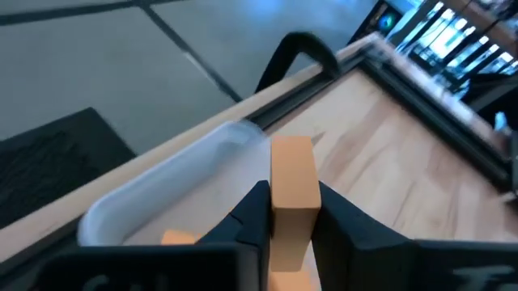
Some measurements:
Query: please estimate depth for the tan block at x=294, y=179
In centimeters, please. Roughly is fine. Spell it out.
Result: Nine centimetres.
Query: With the gripper opened to 3.8 centimetres, will the tan block at x=294, y=179 fit between the fingers?
Result: Yep.
